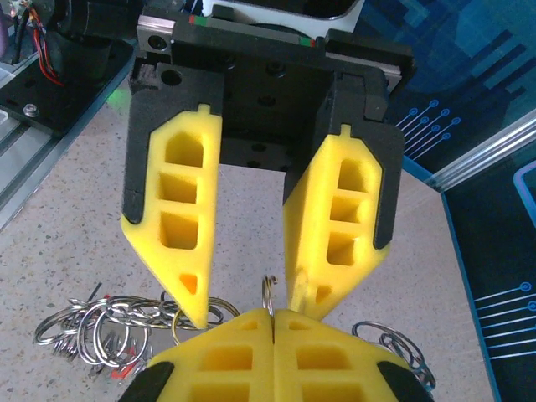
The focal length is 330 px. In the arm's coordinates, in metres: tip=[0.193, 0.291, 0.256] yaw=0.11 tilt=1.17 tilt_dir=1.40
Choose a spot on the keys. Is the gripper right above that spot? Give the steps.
Keys: at (126, 366)
Spot straight below the gripper: (105, 399)
Error right in the image: about 0.008 m
Error up in the image: about 0.024 m
Image right, in the arm's axes = (cos(yaw), sin(yaw)) = (cos(0.11), sin(0.11)) = (0.994, 0.110)
Image up, in the arm's axes = (-sin(yaw), cos(yaw)) = (-0.110, 0.994)
Move = error right * image right + error up * image up = 0.008 * (0.994, 0.110) + 0.024 * (-0.110, 0.994) = (0.005, 0.025) m
Goal = tip + move = (0.193, 0.291) + (0.005, 0.025) = (0.198, 0.316) m
Length of the move = sqrt(0.005^2 + 0.025^2) = 0.025 m
Lined up (within 0.02 m)? 0.025 >= 0.02, so no
